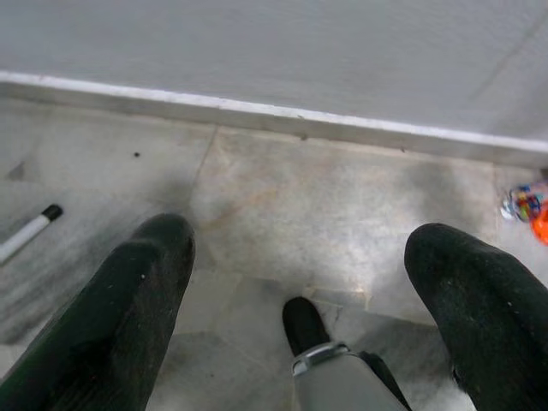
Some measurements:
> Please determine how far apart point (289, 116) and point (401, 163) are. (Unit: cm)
24.3 centimetres
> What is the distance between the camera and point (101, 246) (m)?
0.696 metres
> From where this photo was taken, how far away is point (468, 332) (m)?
0.074 metres
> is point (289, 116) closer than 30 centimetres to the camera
no
